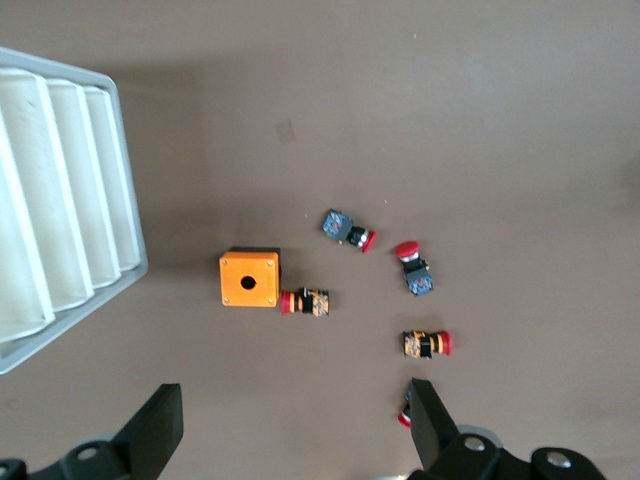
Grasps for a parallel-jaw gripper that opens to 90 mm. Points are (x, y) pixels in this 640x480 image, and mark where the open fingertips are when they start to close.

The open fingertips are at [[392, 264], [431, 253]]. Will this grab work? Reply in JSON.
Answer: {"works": true}

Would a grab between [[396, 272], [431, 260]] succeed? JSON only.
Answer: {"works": true}

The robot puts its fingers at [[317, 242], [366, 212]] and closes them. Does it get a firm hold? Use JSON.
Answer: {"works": true}

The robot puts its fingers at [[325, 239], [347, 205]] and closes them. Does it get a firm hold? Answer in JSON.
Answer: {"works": true}

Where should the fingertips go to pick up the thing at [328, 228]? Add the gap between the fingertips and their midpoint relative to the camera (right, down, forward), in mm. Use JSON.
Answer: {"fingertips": [[340, 244], [357, 213]], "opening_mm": 55, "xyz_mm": [39, -23, 582]}

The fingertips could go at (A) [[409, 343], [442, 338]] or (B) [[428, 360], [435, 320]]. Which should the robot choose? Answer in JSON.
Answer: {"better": "B", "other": "too_narrow"}

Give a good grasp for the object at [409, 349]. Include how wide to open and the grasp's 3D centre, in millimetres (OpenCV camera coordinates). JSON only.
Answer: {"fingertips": [[425, 360], [435, 320]], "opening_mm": 74, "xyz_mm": [174, 157, 628]}

